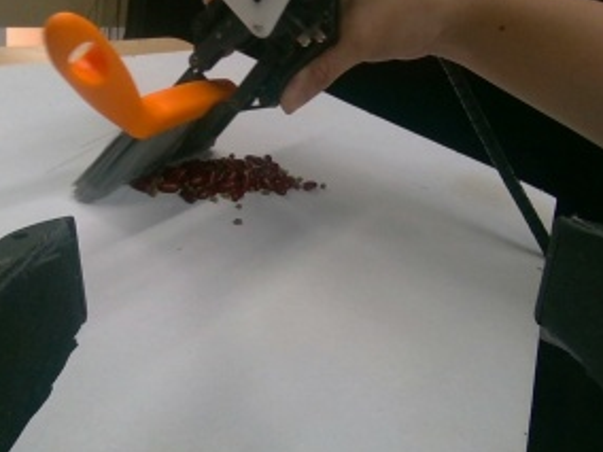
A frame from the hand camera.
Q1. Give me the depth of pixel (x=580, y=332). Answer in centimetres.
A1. 8.5 centimeters

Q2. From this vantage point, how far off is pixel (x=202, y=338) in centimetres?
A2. 22.6 centimeters

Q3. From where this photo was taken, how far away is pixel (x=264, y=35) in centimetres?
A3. 23.7 centimeters

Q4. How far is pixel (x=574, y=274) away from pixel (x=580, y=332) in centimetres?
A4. 1.0 centimeters

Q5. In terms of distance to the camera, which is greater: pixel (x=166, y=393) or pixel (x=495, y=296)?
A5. pixel (x=495, y=296)

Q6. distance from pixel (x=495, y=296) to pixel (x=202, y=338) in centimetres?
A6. 22.3 centimeters

